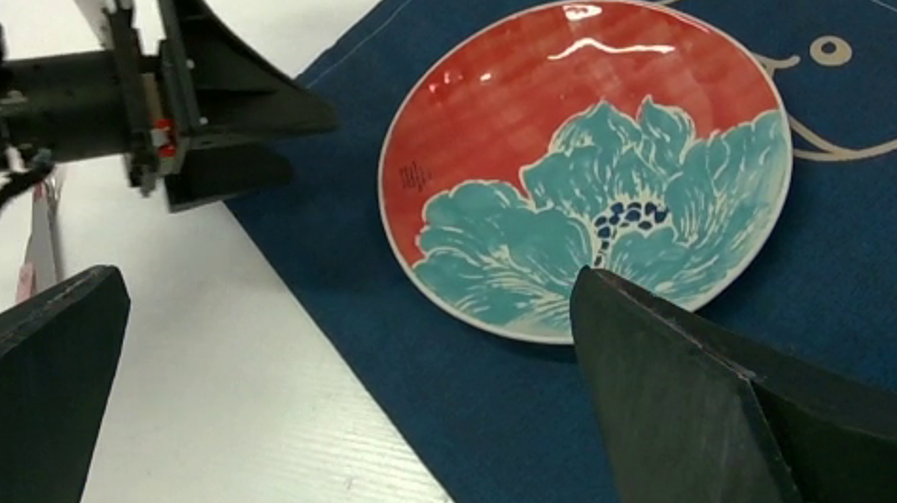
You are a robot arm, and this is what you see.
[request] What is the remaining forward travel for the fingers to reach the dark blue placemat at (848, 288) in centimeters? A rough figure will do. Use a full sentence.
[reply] The forward offset of the dark blue placemat at (848, 288) from the gripper's fingertips along the tool axis is 10cm.
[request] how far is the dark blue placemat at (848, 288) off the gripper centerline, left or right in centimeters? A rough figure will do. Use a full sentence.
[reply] I need to move sideways to line up with the dark blue placemat at (848, 288), and the move is 23cm right.
